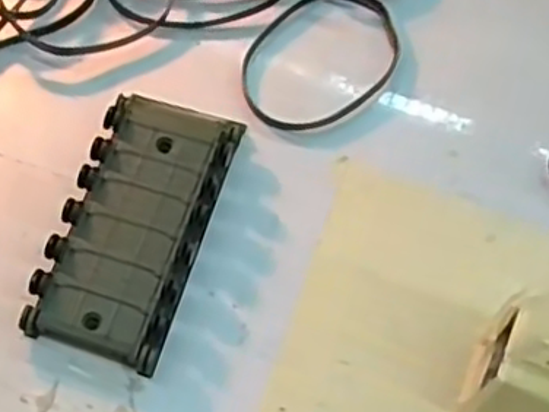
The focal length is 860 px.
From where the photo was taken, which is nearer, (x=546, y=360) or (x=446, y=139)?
(x=546, y=360)

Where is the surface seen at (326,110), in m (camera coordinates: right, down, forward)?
(0.017, -0.033, 0.311)

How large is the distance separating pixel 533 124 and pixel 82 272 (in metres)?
0.164

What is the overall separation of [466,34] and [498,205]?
0.074m

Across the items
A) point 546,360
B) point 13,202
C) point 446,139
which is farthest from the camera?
point 446,139

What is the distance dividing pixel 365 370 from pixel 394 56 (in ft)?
0.396

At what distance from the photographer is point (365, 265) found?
28.3 centimetres

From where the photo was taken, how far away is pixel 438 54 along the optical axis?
330mm

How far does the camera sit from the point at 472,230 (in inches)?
11.56

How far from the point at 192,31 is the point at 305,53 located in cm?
4.3

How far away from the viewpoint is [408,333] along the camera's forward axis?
27.2 centimetres

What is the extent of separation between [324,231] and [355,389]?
0.054m

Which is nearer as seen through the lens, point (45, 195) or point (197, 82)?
point (45, 195)

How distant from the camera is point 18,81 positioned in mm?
304

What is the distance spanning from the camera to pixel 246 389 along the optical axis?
256 millimetres

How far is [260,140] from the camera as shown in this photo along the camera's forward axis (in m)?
0.302

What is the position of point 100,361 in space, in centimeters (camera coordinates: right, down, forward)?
(-5.3, 4.7, 25.5)

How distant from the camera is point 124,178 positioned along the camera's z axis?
0.275 m

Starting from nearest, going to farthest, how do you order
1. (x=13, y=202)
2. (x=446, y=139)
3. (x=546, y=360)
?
(x=546, y=360), (x=13, y=202), (x=446, y=139)

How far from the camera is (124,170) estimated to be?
27.6 centimetres

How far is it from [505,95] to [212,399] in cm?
15.4

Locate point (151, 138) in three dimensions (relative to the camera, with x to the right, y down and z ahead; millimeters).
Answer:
(-41, -22, 283)
